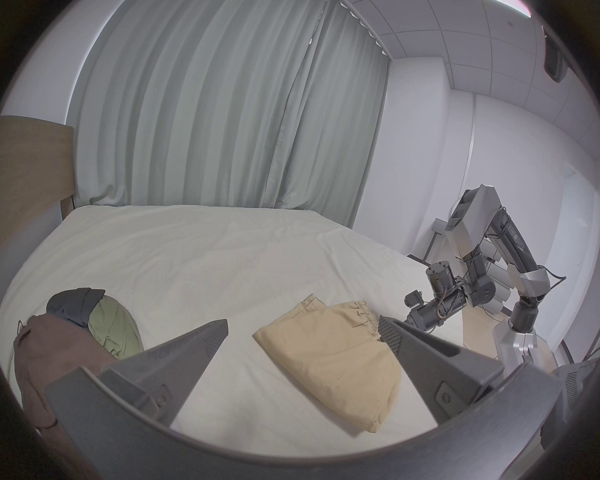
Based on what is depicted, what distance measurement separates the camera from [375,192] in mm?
1968

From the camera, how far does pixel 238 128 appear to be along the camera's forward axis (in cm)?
93.4

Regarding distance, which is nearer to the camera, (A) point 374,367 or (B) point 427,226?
(A) point 374,367

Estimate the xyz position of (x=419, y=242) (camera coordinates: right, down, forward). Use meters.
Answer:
(1.767, 0.021, 2.059)

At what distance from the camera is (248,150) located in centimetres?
108.3

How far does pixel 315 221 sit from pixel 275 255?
77.4cm

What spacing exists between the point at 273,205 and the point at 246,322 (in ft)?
3.931

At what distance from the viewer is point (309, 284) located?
48.3 centimetres

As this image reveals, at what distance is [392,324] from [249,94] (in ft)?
4.493

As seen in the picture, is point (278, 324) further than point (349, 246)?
No

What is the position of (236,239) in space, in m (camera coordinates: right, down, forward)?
(-0.263, -0.003, 0.652)

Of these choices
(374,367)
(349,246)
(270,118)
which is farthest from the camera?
(270,118)

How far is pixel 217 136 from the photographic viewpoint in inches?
34.95

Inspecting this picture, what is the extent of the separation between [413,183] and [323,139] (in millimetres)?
1213

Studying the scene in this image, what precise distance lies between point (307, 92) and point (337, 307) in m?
1.548

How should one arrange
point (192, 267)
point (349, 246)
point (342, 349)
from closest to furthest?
point (342, 349) < point (192, 267) < point (349, 246)

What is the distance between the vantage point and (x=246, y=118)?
94.0cm

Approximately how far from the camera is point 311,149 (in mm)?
1361

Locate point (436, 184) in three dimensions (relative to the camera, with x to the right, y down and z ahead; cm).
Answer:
(183.8, -75.3, 171.0)

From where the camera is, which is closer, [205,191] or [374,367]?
[374,367]

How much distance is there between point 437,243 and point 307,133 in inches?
87.18

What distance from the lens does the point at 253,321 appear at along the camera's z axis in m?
0.311

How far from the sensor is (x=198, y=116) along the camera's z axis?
0.759 meters
